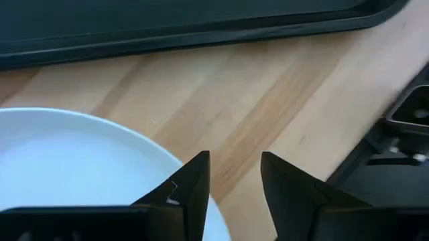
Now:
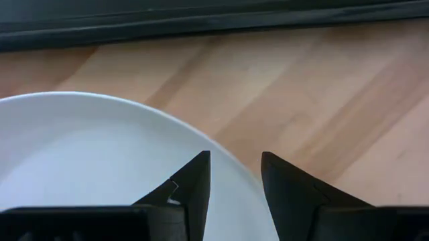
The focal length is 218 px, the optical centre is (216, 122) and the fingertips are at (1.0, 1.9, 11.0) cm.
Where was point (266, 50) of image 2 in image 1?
[189, 63]
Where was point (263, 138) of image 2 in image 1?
[193, 136]
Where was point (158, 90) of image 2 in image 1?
[101, 101]
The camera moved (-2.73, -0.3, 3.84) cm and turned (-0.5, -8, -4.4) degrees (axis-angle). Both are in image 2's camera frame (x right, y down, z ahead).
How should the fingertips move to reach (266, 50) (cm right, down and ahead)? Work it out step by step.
Match in image 1: (189, 63)
Lens distortion: small
With the camera's turn undone = (189, 63) rotated by (0.5, 8, 4.4) degrees = (224, 61)
Disparity in x = 224 − 266 = -42 px
Pixels from centre = 224 − 216 = 8 px
Depth = (focal length × move right − pixels from centre × move ahead) ÷ disparity = (218 × (-2.73) − 8 × 3.84) ÷ (-42) = (-595.14 − 30.72) ÷ (-42) = -625.86 ÷ (-42) = 14.9 cm
Right of the camera = (x − centre x) × depth ÷ focal length = (266 − 216) × 14.9 ÷ 218 = 3.4 cm
Down from the camera = (y − centre y) × depth ÷ focal length = (50 − 122) × 14.9 ÷ 218 = -4.9 cm
Offset = (right, down, depth) − fingertips = (3.4, -4.9, 14.9) − (1.0, 1.9, 11.0) = (2.4, -6.8, 3.9) cm
Is that point where the fingertips would close? no
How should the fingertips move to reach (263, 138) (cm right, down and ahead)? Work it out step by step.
Match in image 1: (193, 136)
Lens distortion: small
With the camera's turn undone = (193, 136) rotated by (0.5, 8, 4.4) degrees = (223, 133)
Disparity in x = 223 − 263 = -40 px
Pixels from centre = 223 − 216 = 7 px
Depth = (focal length × move right − pixels from centre × move ahead) ÷ disparity = (218 × (-2.73) − 7 × 3.84) ÷ (-40) = (-595.14 − 26.88) ÷ (-40) = -622.02 ÷ (-40) = 15.6 cm
Right of the camera = (x − centre x) × depth ÷ focal length = (263 − 216) × 15.6 ÷ 218 = 3.4 cm
Down from the camera = (y − centre y) × depth ÷ focal length = (138 − 122) × 15.6 ÷ 218 = 1.1 cm
Offset = (right, down, depth) − fingertips = (3.4, 1.1, 15.6) − (1.0, 1.9, 11.0) = (2.4, -0.8, 4.6) cm
Is that point where the fingertips would close? no
